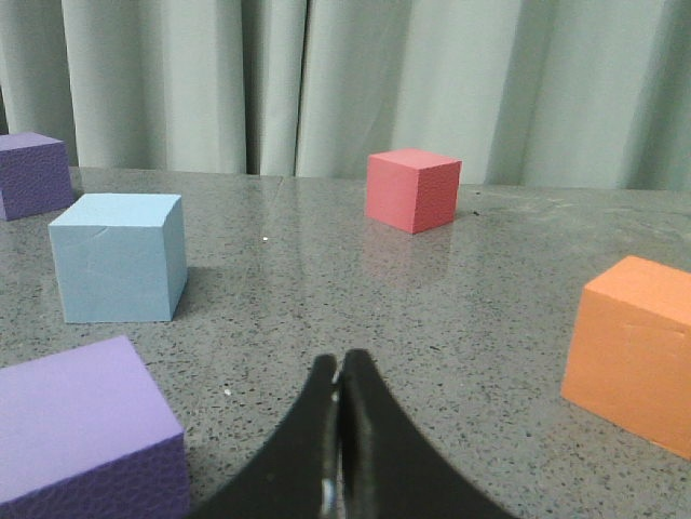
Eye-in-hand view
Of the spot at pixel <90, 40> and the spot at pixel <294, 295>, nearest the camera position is the spot at pixel <294, 295>.
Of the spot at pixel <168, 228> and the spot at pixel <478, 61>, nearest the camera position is the spot at pixel <168, 228>.
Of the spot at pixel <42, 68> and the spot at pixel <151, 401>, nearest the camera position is the spot at pixel <151, 401>.
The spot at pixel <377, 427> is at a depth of 3in.
